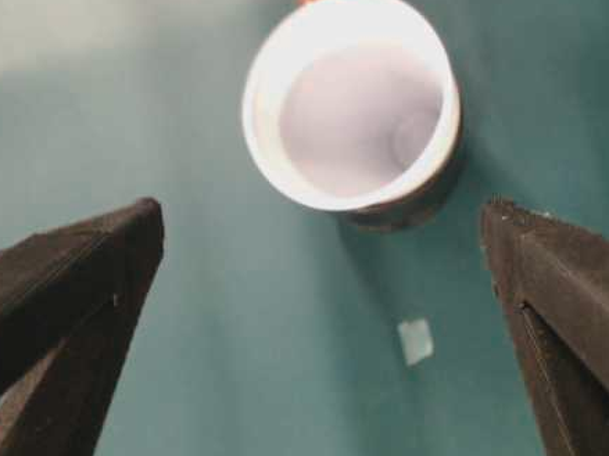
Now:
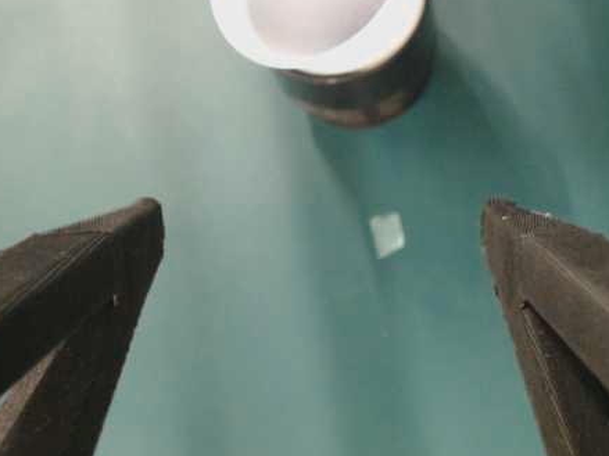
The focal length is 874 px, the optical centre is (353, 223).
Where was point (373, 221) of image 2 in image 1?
[402, 327]
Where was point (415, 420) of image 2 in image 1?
out of view
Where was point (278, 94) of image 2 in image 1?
hidden
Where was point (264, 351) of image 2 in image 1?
[295, 455]
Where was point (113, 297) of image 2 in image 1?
on the gripper
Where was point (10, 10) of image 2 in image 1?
[29, 95]
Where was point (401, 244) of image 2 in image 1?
[430, 352]
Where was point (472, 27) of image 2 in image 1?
[498, 129]
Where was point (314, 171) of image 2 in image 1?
[342, 273]
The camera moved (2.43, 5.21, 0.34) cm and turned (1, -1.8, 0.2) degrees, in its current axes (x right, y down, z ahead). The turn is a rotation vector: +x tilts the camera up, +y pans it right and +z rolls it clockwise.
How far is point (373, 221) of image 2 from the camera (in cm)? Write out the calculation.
Same point in image 1: (402, 327)
Lens distortion: small
Corrected for the turn = (402, 327) rotated by (-1, 1.8, -0.2) degrees = (430, 343)
Disparity in y = 343 - 221 = 122 px
Pixels from centre = 343 - 223 = 120 px
Depth = (focal length * move down - pixels from centre * move ahead) / disparity = (874 * 5.21 - 120 * 0.34) / 122 = (4553.54 - 40.8) / 122 = 4512.74 / 122 = 37.0 cm
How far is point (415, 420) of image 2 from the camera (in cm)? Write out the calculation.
Same point in image 1: out of view, so can't triangulate
Depth ~ 34.6 cm
